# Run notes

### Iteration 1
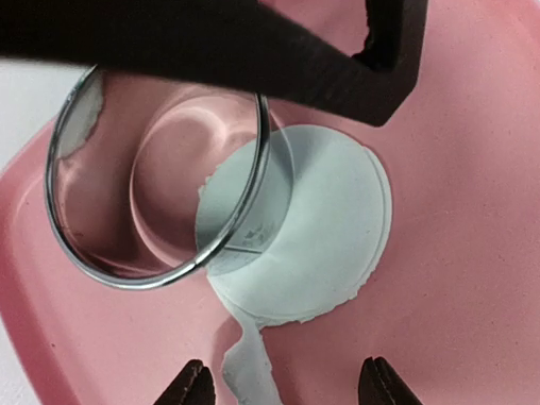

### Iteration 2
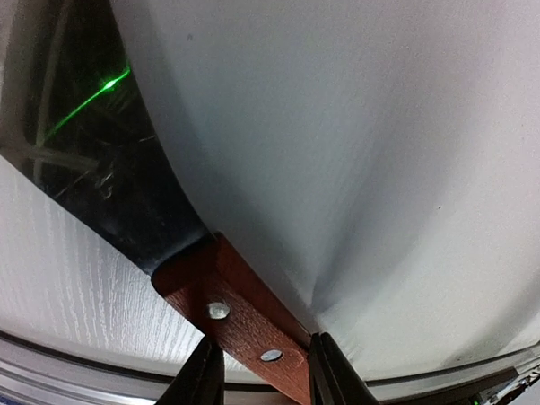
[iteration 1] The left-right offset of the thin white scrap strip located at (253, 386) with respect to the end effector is 0.5 in left.
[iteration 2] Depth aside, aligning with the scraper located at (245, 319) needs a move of 0.3 in left and 0.9 in up.
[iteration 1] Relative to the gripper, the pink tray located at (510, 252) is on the right.
